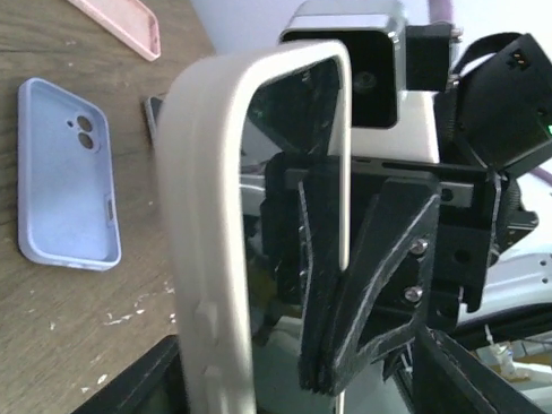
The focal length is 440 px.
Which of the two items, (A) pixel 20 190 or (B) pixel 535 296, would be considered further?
(B) pixel 535 296

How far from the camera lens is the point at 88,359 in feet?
1.022

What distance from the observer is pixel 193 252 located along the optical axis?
63 mm

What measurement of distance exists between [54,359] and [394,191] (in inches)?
9.77

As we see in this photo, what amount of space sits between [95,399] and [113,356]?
0.290m

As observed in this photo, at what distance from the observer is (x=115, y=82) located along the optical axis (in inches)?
18.01

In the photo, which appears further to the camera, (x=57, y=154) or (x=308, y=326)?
(x=57, y=154)

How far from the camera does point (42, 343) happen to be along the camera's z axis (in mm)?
287

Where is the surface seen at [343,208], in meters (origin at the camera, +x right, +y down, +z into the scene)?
(0.019, 0.000, 0.123)

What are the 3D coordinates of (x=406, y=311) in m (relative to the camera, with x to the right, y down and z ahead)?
(0.050, 0.040, 0.166)

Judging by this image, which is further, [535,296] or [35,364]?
[535,296]

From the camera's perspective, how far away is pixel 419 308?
6.55 inches

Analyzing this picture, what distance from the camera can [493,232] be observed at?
17.9cm

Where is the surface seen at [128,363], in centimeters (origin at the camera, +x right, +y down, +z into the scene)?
(-11.0, 11.7, 33.8)

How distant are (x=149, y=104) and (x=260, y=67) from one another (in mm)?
443

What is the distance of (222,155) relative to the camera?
6.0 centimetres

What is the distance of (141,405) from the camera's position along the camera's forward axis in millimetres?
67

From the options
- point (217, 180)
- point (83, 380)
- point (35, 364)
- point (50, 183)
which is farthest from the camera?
point (50, 183)

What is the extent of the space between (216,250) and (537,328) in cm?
81.1

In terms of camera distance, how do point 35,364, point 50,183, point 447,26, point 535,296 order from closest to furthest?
point 447,26, point 35,364, point 50,183, point 535,296

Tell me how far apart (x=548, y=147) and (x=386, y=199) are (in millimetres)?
122

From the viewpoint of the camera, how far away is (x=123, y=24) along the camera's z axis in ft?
1.648

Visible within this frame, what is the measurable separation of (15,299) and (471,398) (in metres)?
0.292
